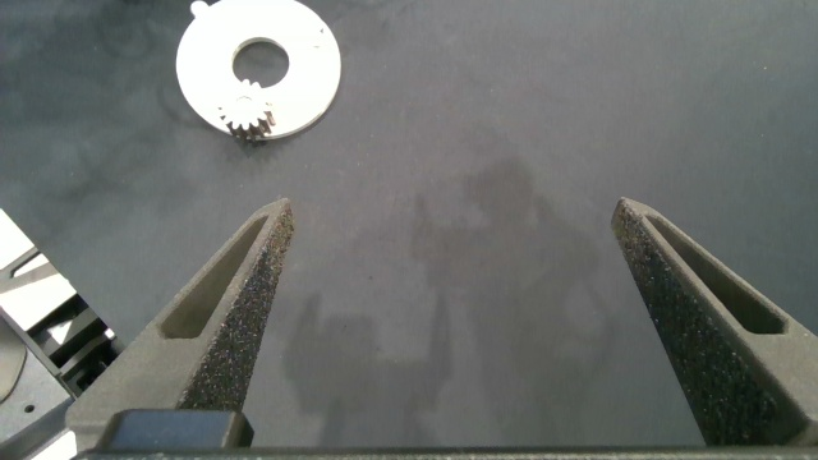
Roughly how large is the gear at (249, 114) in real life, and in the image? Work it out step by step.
Real size ≈ 4.5 cm
Endpoints: (235, 93), (264, 137)
Size in the image = √((264 − 235)² + (137 − 93)²) = 53 px
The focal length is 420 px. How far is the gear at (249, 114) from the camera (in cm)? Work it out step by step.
Distance from the camera = focal length × real size ÷ size in the image = 420 × 4.5 ÷ 53 = 35.7 cm
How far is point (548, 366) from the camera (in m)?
0.354
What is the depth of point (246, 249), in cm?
10.0
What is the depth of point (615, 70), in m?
0.415
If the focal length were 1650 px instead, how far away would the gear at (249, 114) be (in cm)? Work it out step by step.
Distance from the camera = focal length × real size ÷ size in the image = 1650 × 4.5 ÷ 53 = 140.1 cm
